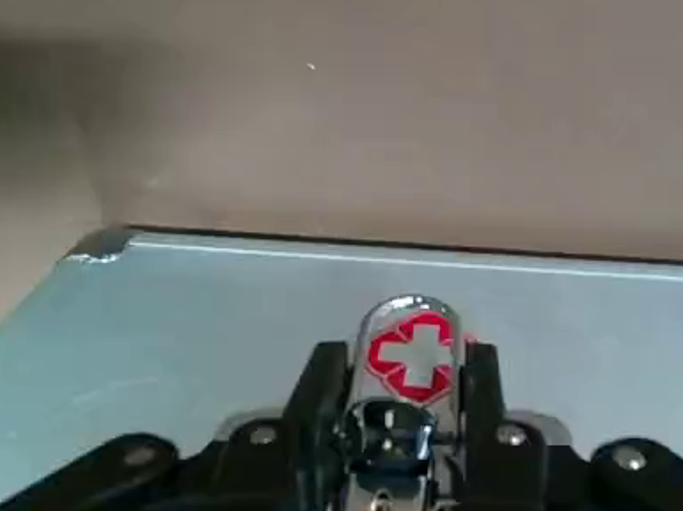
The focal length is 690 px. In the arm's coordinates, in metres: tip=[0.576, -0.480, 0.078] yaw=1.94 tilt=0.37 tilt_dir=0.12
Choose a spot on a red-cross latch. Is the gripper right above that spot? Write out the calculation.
Red-cross latch: pixel (408, 357)
Going straight down, the gripper lands at: (418, 334)
Offset right in the image ≈ 0.000 m
Offset up in the image ≈ 0.005 m (as if seen from straight overhead; perspective puts the point's pixel below the landing spot)
Image right, in the arm's axes = (cos(yaw), sin(yaw)) = (cos(1.94), sin(1.94)) = (-0.361, 0.933)
Image up, in the arm's axes = (-sin(yaw), cos(yaw)) = (-0.933, -0.361)
Move = offset right * image right + offset up * image up = 0.000 * (-0.361, 0.933) + 0.005 * (-0.933, -0.361) = (-0.005, -0.002) m
New position = tip + move = (0.576, -0.480) + (-0.005, -0.002) = (0.571, -0.482) m
Length of the move = sqrt((-0.005)^2 + (-0.002)^2) = 0.005 m
Lined up (within 0.02 m)? 0.005 < 0.02, so yes
